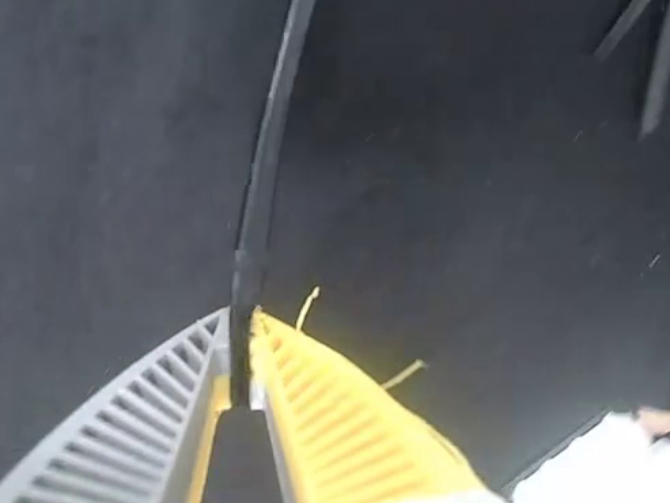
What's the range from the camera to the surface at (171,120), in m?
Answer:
0.146 meters.
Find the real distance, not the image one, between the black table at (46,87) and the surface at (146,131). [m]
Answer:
0.024 meters.
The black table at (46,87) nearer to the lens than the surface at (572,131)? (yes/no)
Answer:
Yes.
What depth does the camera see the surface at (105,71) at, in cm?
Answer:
13.8 centimeters.
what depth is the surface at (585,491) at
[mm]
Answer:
259 millimeters.
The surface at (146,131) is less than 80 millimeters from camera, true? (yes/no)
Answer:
No.
